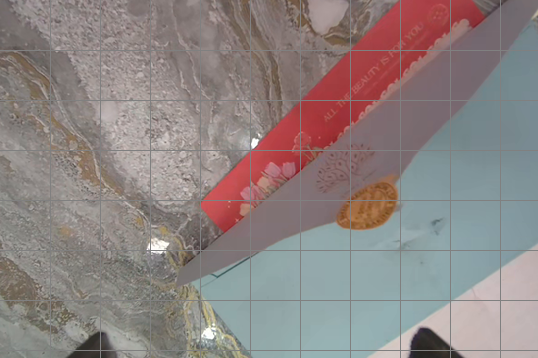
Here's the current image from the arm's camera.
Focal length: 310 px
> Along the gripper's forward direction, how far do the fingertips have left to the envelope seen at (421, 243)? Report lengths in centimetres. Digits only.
7.7
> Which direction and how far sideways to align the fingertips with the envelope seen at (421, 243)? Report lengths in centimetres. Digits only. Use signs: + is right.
+9.1
